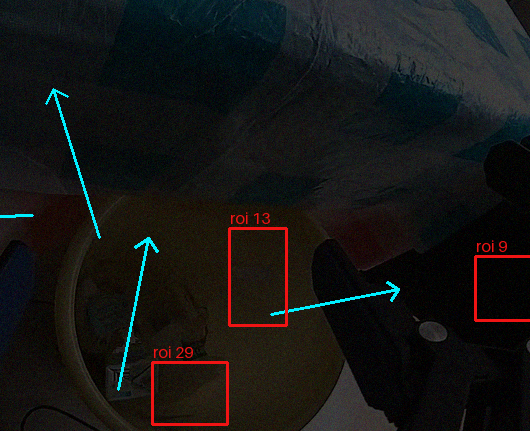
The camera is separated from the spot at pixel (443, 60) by 18.3 cm.
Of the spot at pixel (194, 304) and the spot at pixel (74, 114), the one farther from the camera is the spot at pixel (194, 304).
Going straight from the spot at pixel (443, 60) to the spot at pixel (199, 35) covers 12.9 cm.
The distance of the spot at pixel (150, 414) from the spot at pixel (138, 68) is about 32.6 cm.
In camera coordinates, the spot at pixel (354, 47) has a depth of 14.5 cm.
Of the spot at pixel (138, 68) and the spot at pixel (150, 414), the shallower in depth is the spot at pixel (138, 68).
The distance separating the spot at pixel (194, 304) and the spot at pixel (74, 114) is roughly 35.3 cm.
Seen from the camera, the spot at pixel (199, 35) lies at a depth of 11.9 cm.
